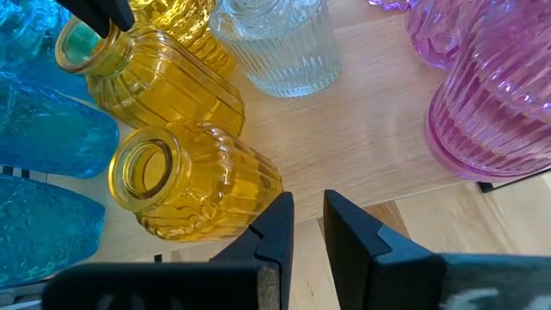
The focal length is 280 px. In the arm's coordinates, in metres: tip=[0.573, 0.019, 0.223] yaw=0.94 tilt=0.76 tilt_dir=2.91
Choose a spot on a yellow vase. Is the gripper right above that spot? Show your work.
Yellow vase: pixel (195, 183)
Spot straight below the gripper: (339, 220)
Gap right in the image ≈ -0.046 m
Gap up in the image ≈ 0.009 m
Image right, in the arm's axes = (cos(yaw), sin(yaw)) = (cos(0.94), sin(0.94)) = (0.590, 0.808)
Image up, in the arm's axes = (-sin(yaw), cos(yaw)) = (-0.808, 0.590)
Move = gap right · image right + gap up · image up = -0.046 · (0.590, 0.808) + 0.009 · (-0.808, 0.590) = (-0.034, -0.032) m
Target = tip + move = (0.573, 0.019) + (-0.034, -0.032) = (0.539, -0.013) m
Length of the move = √((-0.034)² + (-0.032)²) = 0.047 m
Lined up (within 0.02 m)? 0.047 ≥ 0.02, so no
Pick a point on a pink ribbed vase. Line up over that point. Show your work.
Pink ribbed vase: pixel (488, 115)
Spot straight below the gripper: (339, 220)
Gap right in the image ≈ 0.068 m
Gap up in the image ≈ 0.030 m
Image right, in the arm's axes = (cos(yaw), sin(yaw)) = (cos(0.94), sin(0.94)) = (0.590, 0.808)
Image up, in the arm's axes = (-sin(yaw), cos(yaw)) = (-0.808, 0.590)
Move = gap right · image right + gap up · image up = 0.068 · (0.590, 0.808) + 0.030 · (-0.808, 0.590) = (0.016, 0.073) m
Target = tip + move = (0.573, 0.019) + (0.016, 0.073) = (0.589, 0.092) m
Length of the move = √(0.016² + 0.073²) = 0.075 m
Lined up to begin with (within 0.02 m)? 0.075 ≥ 0.02, so no
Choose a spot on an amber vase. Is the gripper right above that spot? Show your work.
Amber vase: pixel (181, 16)
Spot straight below the gripper: (339, 220)
Gap right in the image ≈ -0.076 m
Gap up in the image ≈ 0.118 m
Image right, in the arm's axes = (cos(yaw), sin(yaw)) = (cos(0.94), sin(0.94)) = (0.590, 0.808)
Image up, in the arm's axes = (-sin(yaw), cos(yaw)) = (-0.808, 0.590)
Move = gap right · image right + gap up · image up = -0.076 · (0.590, 0.808) + 0.118 · (-0.808, 0.590) = (-0.140, 0.008) m
Target = tip + move = (0.573, 0.019) + (-0.140, 0.008) = (0.433, 0.027) m
Length of the move = √((-0.140)² + 0.008²) = 0.140 m
Lined up (within 0.02 m)? 0.140 ≥ 0.02, so no
